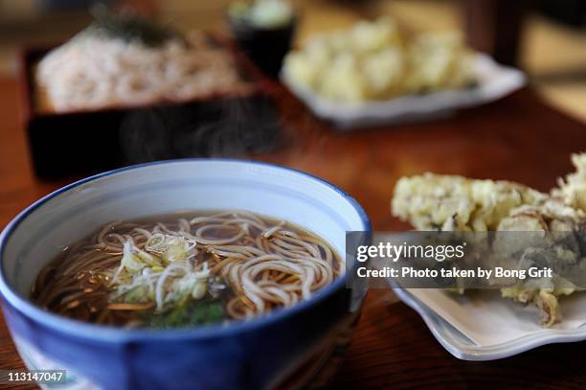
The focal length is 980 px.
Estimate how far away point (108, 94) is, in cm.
73.9
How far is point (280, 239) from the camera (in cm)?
52.9
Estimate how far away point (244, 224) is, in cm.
54.0
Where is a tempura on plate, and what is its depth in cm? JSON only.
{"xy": [380, 62], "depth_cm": 77.9}
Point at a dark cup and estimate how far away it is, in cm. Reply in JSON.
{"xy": [263, 43], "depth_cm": 86.6}
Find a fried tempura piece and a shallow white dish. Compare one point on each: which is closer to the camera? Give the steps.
Fried tempura piece: pixel (459, 202), depth ~ 56.0 cm
Shallow white dish: pixel (415, 104), depth ~ 76.9 cm
Compare the depths: 56.0 < 76.9
Closer: fried tempura piece
